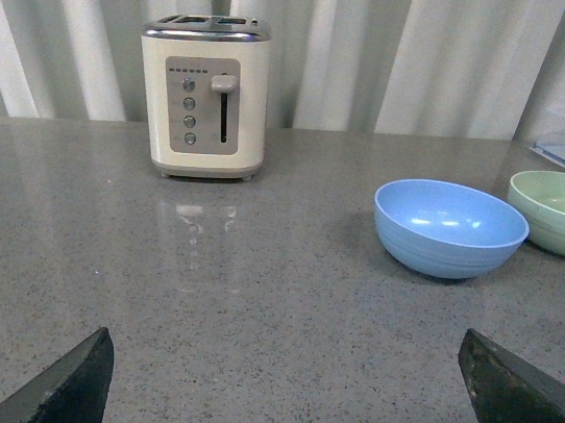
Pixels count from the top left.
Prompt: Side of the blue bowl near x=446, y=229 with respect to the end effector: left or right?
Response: right

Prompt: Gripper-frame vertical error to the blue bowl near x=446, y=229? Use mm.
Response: 122 mm down

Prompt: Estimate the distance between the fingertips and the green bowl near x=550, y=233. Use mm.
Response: 426 mm

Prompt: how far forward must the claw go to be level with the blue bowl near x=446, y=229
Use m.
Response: 0.310 m

